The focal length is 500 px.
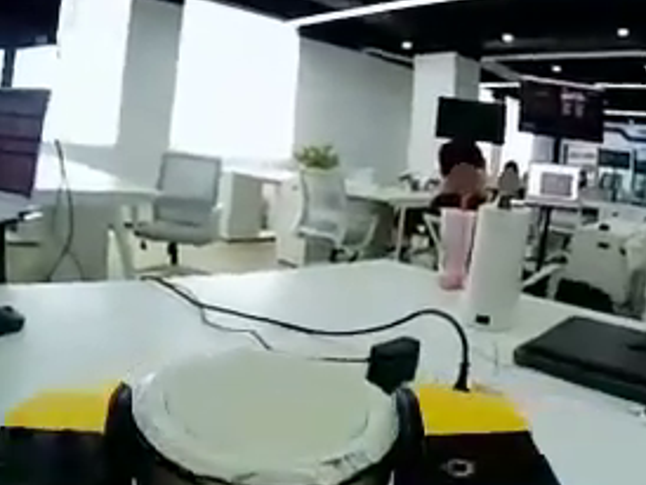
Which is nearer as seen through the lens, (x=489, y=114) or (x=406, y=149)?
(x=489, y=114)

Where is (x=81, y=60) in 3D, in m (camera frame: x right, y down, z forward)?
(-2.233, -1.665, 4.005)

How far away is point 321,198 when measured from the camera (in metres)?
3.647

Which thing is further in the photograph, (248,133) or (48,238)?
(248,133)

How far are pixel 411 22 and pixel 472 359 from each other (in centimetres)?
565.8

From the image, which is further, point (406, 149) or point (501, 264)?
point (406, 149)

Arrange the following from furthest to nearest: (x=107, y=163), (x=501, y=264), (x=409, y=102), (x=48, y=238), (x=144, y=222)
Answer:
(x=409, y=102) → (x=107, y=163) → (x=144, y=222) → (x=48, y=238) → (x=501, y=264)

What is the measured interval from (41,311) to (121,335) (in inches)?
5.66

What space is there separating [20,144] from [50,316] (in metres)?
0.403

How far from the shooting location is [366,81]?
20.603ft

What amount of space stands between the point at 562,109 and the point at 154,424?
316.3cm

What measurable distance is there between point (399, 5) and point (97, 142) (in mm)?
3235

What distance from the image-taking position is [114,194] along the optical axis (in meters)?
2.336

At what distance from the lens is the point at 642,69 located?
16.989 ft

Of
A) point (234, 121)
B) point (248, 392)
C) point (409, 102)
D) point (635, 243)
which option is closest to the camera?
point (248, 392)

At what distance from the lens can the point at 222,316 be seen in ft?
2.606

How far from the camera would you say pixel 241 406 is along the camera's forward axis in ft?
0.328

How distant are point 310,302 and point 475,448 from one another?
0.850m

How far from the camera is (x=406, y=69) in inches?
258.69

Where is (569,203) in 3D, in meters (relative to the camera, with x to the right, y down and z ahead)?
(1.538, -0.189, 2.829)

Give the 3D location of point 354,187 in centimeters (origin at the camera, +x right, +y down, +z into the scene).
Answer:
(24.7, -42.3, 382.1)

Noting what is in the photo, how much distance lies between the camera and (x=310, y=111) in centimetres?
586.2

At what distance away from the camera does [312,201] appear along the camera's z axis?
3675 mm
